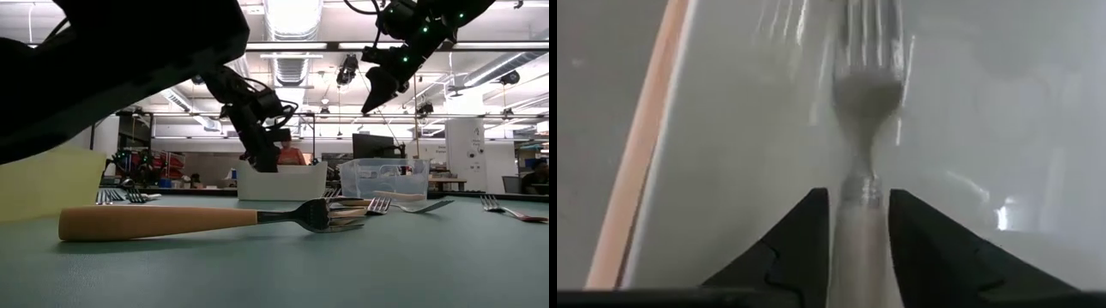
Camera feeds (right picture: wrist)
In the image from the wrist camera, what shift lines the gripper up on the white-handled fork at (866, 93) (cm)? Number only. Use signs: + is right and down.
(0.3, -2.5)
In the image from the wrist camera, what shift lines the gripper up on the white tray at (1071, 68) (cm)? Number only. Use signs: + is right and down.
(6.5, -3.2)
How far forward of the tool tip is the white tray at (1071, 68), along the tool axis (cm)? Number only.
2.5
